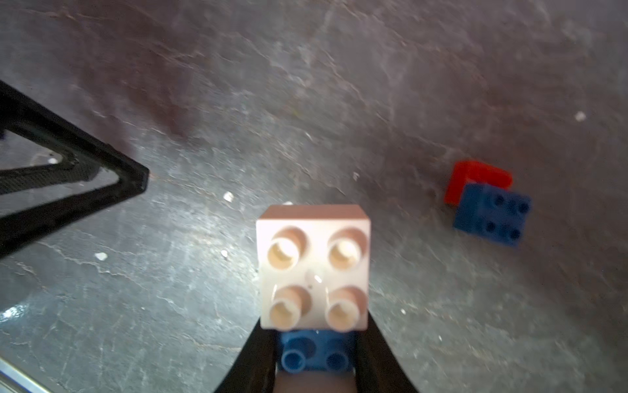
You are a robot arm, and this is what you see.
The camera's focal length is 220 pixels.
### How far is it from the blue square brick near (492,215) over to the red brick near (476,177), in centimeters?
2.9cm or so.

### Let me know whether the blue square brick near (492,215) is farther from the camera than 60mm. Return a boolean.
true

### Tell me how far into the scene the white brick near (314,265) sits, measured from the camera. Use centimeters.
Approximately 6.4cm.

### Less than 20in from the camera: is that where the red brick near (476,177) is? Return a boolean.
true

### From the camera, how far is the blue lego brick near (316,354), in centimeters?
7.7cm.

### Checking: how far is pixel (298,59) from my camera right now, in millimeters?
Its depth is about 171mm.

